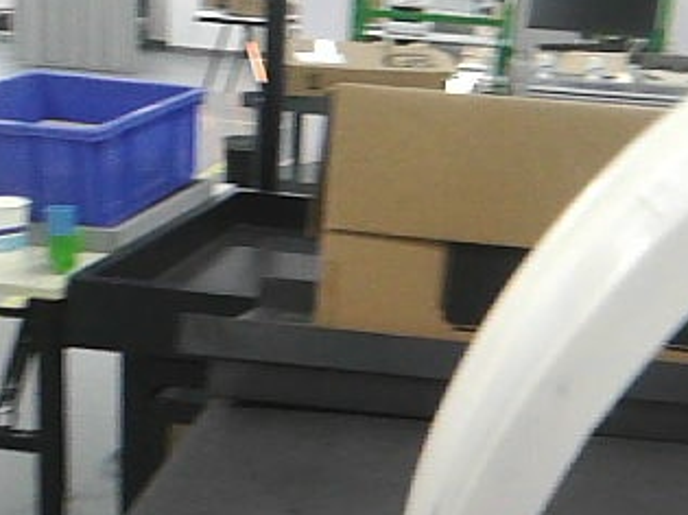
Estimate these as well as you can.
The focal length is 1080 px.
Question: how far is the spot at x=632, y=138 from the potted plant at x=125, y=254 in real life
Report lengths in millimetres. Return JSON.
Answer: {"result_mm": null}

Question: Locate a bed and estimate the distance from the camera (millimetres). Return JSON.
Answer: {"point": null, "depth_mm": null}

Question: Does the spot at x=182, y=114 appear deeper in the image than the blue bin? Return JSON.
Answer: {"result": true}

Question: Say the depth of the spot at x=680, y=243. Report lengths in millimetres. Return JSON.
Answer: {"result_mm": 76}

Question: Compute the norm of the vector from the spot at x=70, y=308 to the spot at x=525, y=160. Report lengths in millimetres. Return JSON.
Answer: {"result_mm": 698}

